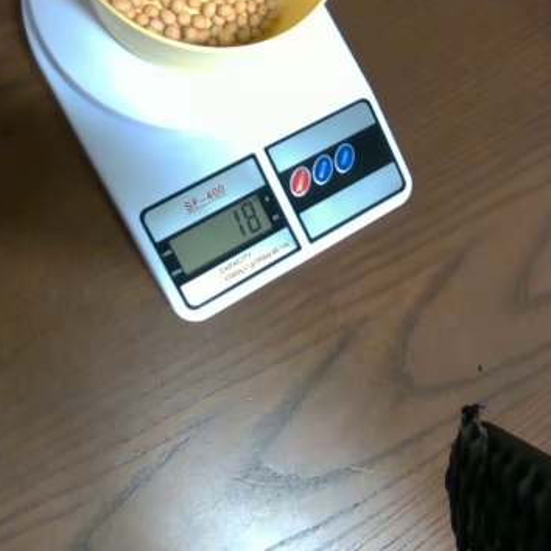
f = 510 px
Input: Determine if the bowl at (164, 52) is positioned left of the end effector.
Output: Yes.
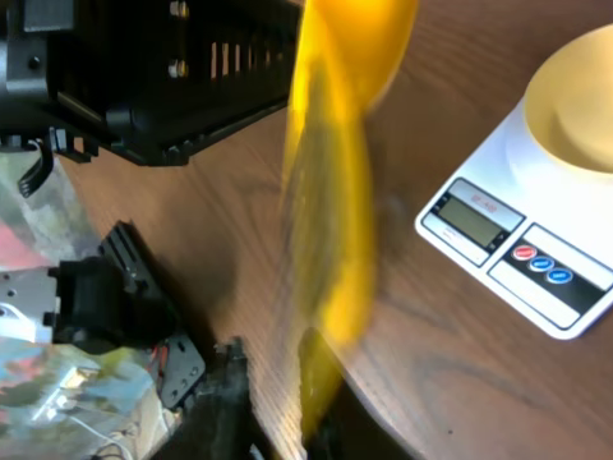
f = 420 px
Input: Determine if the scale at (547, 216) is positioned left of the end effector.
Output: No.
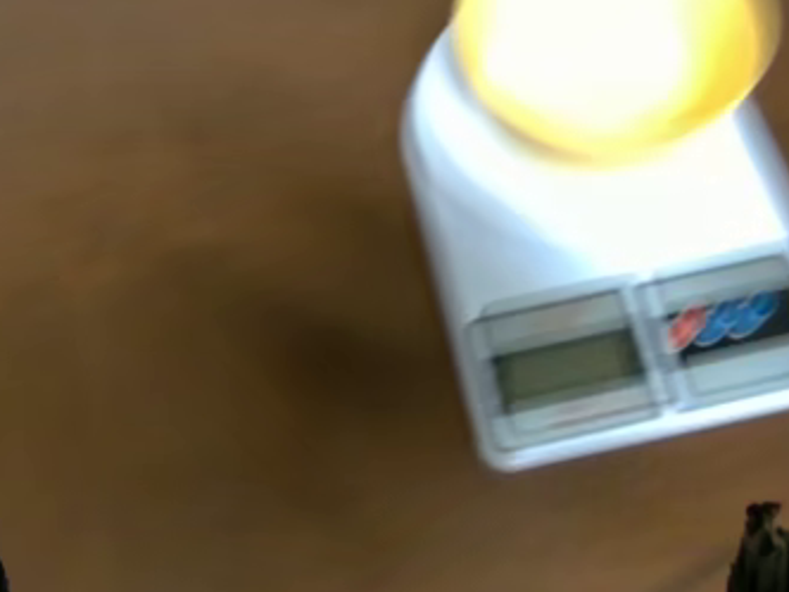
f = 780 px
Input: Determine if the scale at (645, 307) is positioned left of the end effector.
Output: No.
